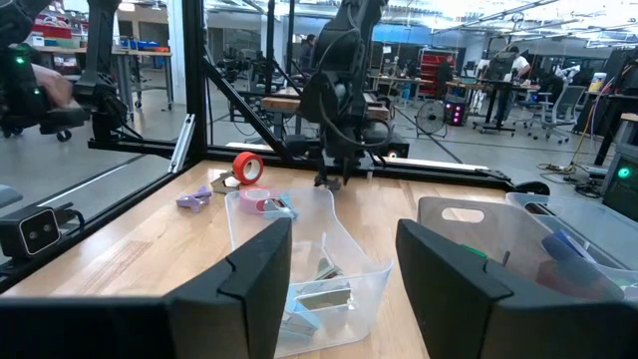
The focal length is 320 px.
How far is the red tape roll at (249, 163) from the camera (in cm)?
65.0
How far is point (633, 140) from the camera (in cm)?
300.1
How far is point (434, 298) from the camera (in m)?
0.079
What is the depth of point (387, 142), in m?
0.566
